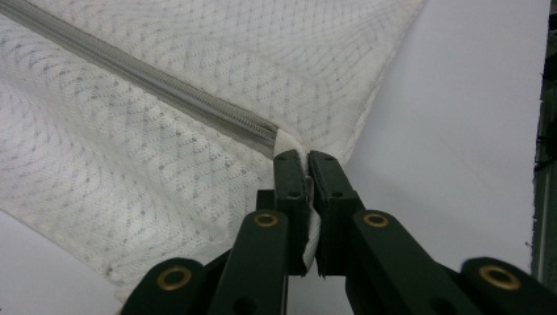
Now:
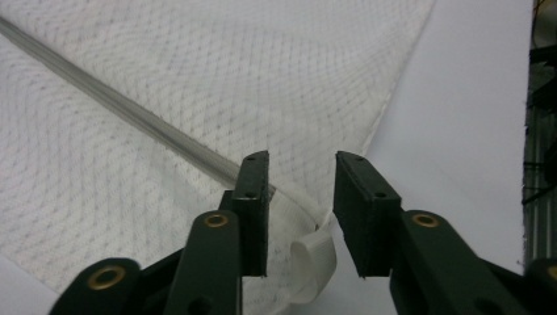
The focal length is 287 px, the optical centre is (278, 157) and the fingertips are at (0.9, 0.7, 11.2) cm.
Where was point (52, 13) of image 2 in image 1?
out of view
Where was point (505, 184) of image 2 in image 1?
[516, 161]
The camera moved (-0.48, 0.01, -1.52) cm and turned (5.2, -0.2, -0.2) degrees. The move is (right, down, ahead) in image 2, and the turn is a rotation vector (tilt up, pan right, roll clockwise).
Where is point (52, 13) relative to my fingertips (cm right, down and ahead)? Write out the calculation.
Same point in image 1: out of view, so can't triangulate
Depth ≈ 18.2 cm
Right of the camera ≈ -14.5 cm
Down from the camera ≈ -9.2 cm
Offset = (right, down, depth) - fingertips = (-14.5, -9.2, 18.2) - (0.9, 0.7, 11.2) = (-15.4, -9.9, 7.0) cm
Between the fingers? no
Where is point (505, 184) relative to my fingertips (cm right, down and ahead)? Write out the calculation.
Same point in image 1: (516, 161)
Lens distortion: small
With the camera's turn undone = (516, 161) rotated by (-5.2, 0.2, 0.2) degrees = (519, 188)
Disparity in x = 519 - 505 = 14 px
Pixels from centre = 519 - 278 = 241 px
Depth = (focal length * move right - pixels from centre * move ahead) / disparity = (287 * (-0.48) - 241 * (-1.52)) / 14 = (-137.76 - (-366.32)) / 14 = 228.56 / 14 = 16.3 cm
Right of the camera ≈ 13.1 cm
Down from the camera ≈ 1.6 cm
Offset = (right, down, depth) - fingertips = (13.1, 1.6, 16.3) - (0.9, 0.7, 11.2) = (12.2, 0.9, 5.1) cm
Between the fingers? no
